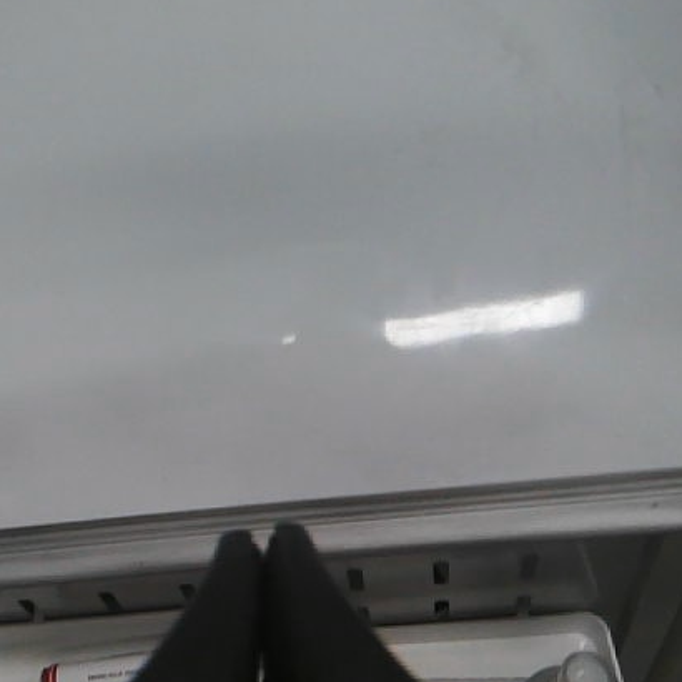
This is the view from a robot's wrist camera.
From the wrist cam's point of view, where is the marker located at (103, 674) relative to the gripper's aim, horizontally and vertically?
Adjust 8 centimetres to the left and 21 centimetres down.

How far forward along the tool axis does the marker located at (103, 674) sit relative to the gripper's fingertips?
22 centimetres.

